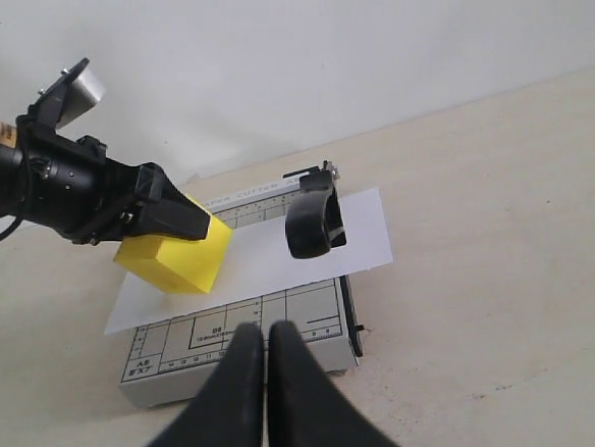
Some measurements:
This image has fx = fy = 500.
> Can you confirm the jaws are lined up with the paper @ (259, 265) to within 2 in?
No
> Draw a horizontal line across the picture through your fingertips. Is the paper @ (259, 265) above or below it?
Above
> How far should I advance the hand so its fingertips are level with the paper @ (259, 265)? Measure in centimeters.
29
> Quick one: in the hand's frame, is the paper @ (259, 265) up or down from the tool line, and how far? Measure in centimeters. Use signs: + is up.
-11
